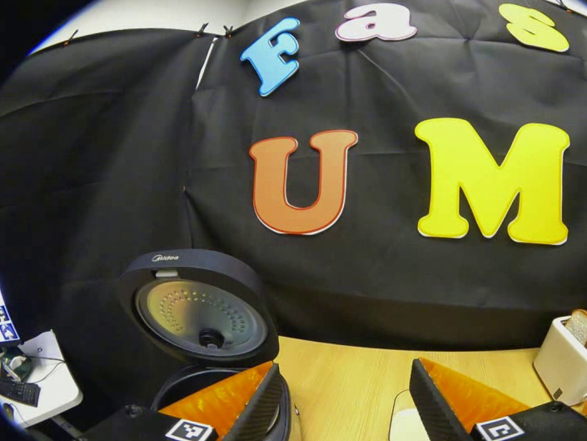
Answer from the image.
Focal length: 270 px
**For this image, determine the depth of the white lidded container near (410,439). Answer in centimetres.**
Approx. 23.4 centimetres.

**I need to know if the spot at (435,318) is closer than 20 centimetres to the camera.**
No.

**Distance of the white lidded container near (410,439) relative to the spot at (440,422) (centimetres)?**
Approx. 34.8 centimetres.

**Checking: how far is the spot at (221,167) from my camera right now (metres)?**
Approx. 0.773 metres.

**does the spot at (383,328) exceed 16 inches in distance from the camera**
Yes.

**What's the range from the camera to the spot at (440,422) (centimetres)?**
Approx. 6.2 centimetres.

